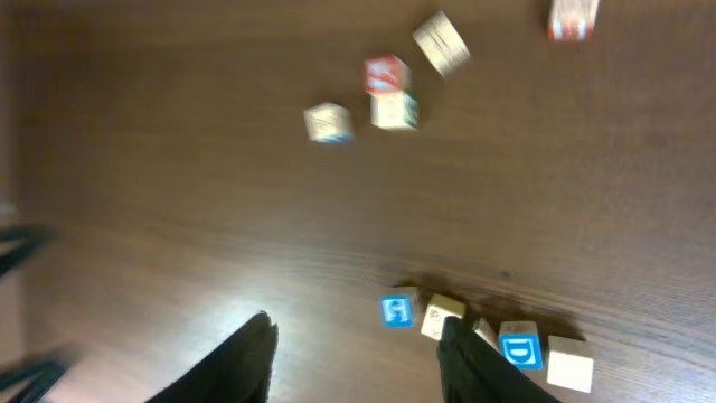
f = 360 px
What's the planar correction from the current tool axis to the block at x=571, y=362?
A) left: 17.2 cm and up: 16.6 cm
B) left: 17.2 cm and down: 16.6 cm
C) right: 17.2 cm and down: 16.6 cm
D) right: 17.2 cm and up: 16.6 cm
C) right: 17.2 cm and down: 16.6 cm
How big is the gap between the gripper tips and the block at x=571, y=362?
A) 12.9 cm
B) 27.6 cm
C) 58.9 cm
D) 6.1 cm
B) 27.6 cm
